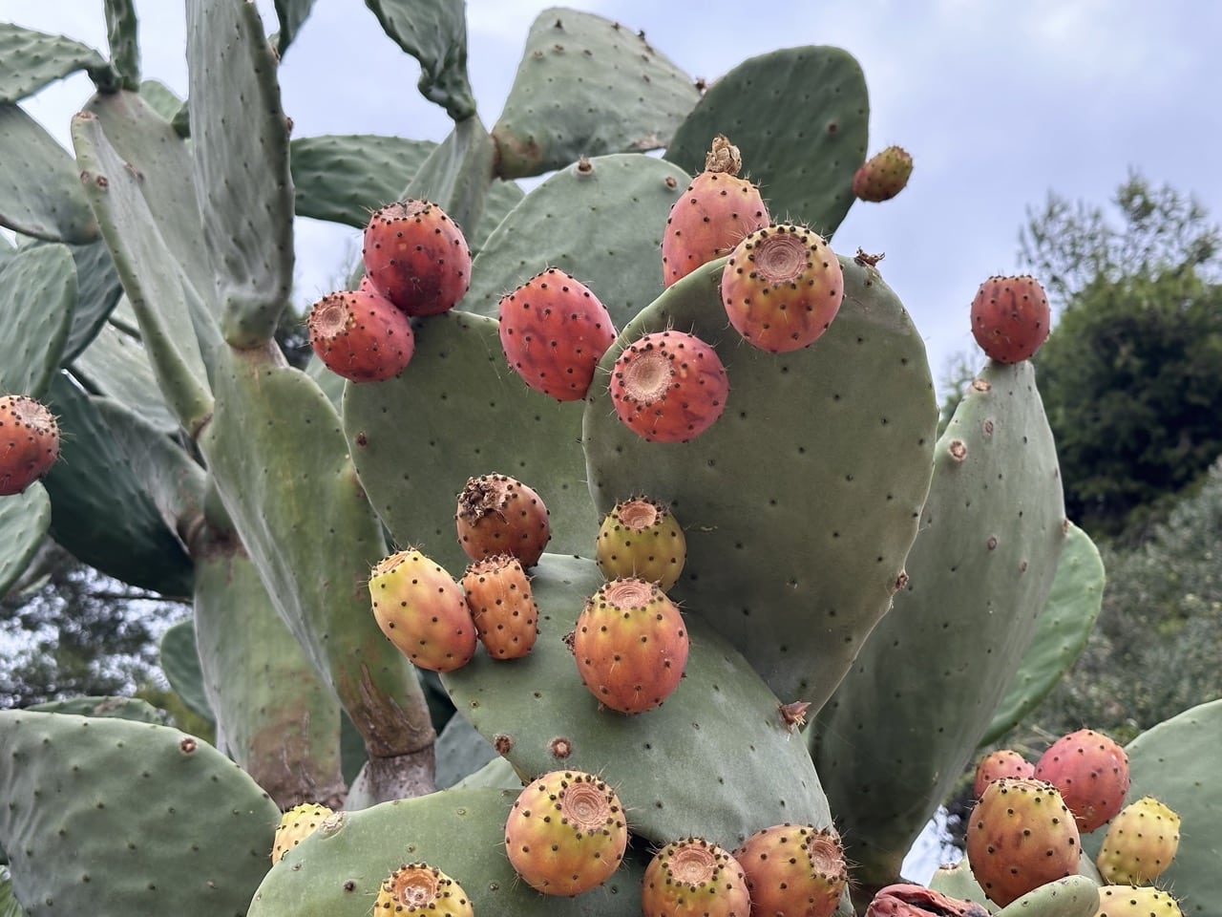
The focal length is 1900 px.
1. Could you tell me the width of the green cactus pad @ (789, 479)? Give it in centimeters. Tell me briefly.
Just about 17.4 centimeters.
2. Determine the length of the red prickly pear fruit @ (711, 214). Give it in centimeters. Tell me briefly.
Roughly 7.7 centimeters at its longest.
3. How far is the red prickly pear fruit @ (711, 214) from me, looking through this camera? Give it in centimeters. Tell me briefly.
It's about 99.9 centimeters away.
